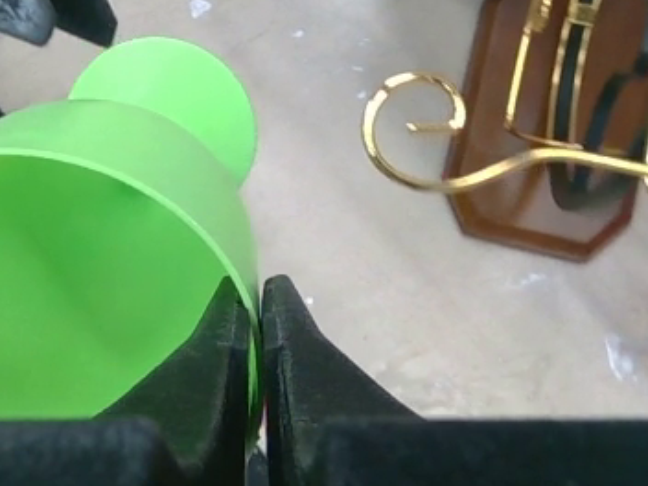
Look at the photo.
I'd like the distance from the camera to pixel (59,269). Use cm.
18.2
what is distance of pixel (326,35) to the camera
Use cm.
57.1
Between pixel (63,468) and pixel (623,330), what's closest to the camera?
pixel (63,468)
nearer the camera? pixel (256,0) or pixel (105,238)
pixel (105,238)
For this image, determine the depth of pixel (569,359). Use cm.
54.2
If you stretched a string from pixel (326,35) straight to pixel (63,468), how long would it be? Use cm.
56.6
